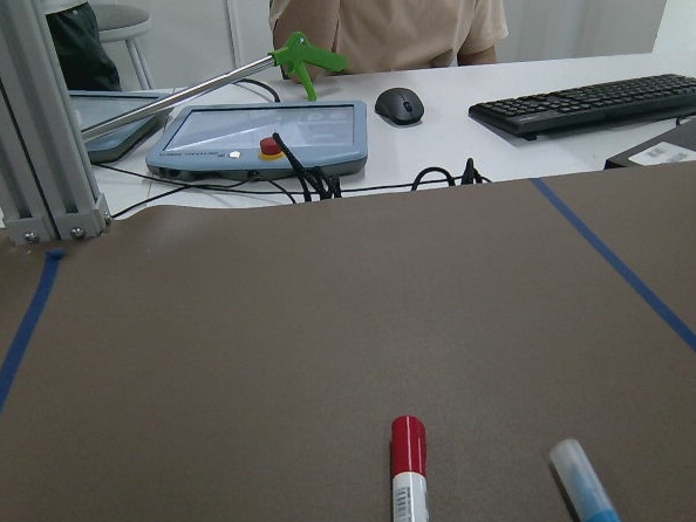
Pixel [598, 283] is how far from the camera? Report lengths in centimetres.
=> About 36.8 centimetres from the camera.
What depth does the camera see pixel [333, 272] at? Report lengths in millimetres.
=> It's about 384 millimetres away.
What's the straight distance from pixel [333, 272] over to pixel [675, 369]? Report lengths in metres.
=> Around 0.218 metres.
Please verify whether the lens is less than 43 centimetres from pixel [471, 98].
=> Nope.
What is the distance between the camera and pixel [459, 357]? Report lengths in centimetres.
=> I'd say 31.5 centimetres.
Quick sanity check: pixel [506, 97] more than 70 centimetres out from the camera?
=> Yep.
